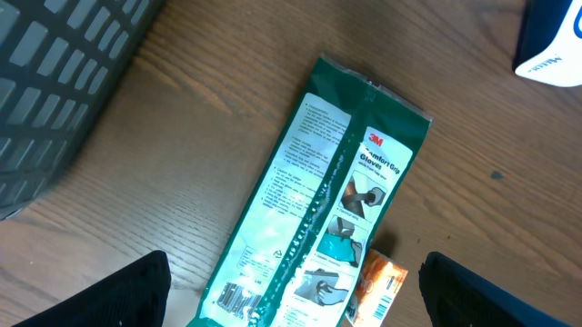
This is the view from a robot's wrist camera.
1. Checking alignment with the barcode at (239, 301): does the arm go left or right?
left
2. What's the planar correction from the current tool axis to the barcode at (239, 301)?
51 mm left, 169 mm down
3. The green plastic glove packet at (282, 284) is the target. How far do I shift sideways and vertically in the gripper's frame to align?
10 mm left, 155 mm down
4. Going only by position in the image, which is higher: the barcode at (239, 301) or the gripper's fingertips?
the gripper's fingertips
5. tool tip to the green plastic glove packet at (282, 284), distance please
approximately 203 mm
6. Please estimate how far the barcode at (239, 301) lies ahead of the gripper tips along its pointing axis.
approximately 123 mm
